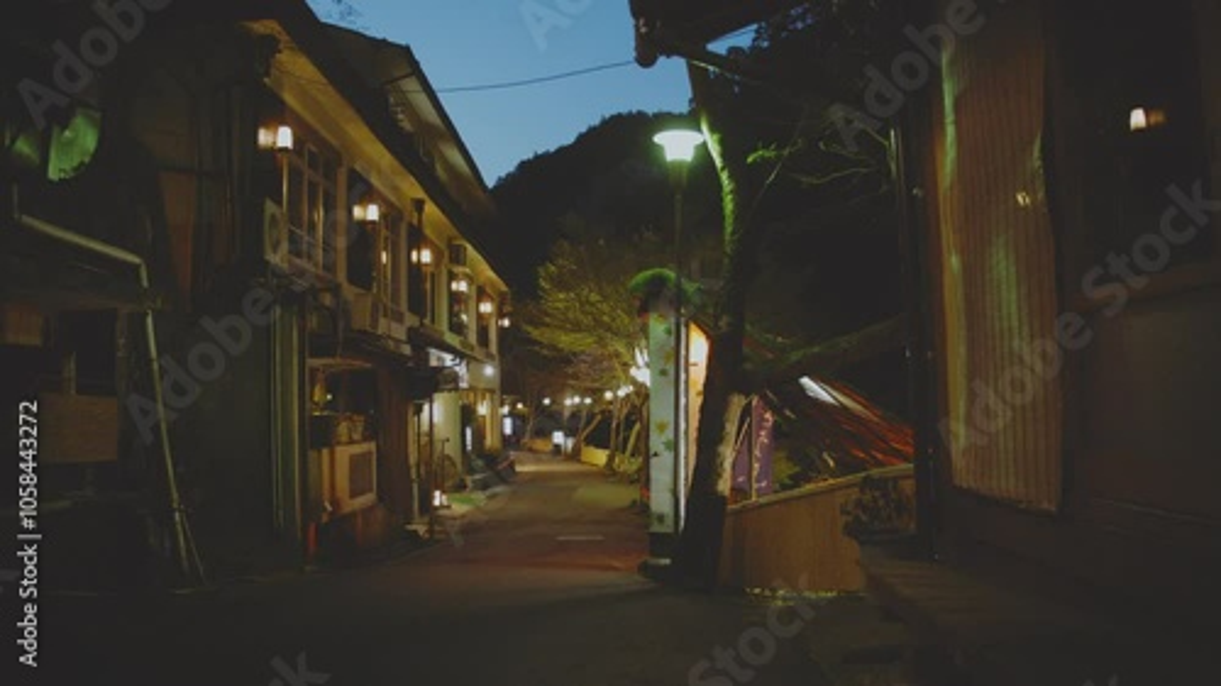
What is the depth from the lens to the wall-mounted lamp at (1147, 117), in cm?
530.3
